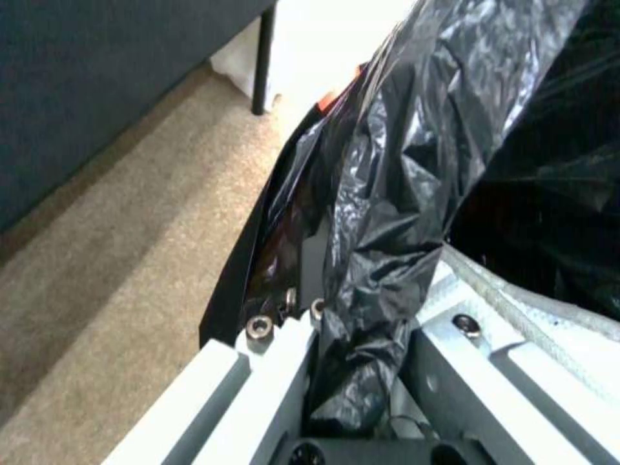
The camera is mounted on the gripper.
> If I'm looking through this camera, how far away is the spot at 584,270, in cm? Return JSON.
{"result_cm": 17}
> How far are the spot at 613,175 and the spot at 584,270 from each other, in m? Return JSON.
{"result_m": 0.04}
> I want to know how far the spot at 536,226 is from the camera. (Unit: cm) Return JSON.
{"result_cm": 18}
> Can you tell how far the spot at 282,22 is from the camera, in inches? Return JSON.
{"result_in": 21}
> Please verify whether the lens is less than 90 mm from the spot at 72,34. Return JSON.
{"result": false}
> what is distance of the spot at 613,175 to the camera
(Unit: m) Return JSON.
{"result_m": 0.15}
